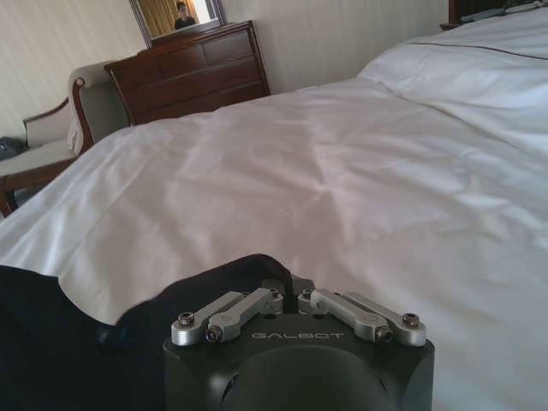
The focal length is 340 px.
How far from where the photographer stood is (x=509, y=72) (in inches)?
21.27

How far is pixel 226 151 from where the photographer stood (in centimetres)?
71.1

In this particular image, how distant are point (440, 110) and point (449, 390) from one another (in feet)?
1.866

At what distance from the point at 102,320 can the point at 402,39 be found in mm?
3136

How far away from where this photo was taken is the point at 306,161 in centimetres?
58.2

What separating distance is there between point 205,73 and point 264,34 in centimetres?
68.5

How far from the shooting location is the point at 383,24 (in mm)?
2742

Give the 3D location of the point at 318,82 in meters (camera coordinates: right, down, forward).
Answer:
(0.424, -1.102, 2.942)

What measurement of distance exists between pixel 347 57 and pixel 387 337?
311.5 centimetres

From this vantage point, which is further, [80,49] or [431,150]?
[80,49]

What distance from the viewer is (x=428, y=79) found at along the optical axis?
30.13 inches

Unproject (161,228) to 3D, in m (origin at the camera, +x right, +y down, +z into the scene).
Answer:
(-0.162, 0.031, 0.501)

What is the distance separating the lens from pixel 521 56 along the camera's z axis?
1.826 ft

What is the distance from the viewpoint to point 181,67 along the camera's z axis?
2483mm

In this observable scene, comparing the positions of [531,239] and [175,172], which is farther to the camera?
[175,172]

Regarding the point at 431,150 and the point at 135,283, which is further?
the point at 431,150

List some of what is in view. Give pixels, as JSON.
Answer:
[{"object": "black fabric", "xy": [231, 275]}]

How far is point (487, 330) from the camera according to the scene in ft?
0.795
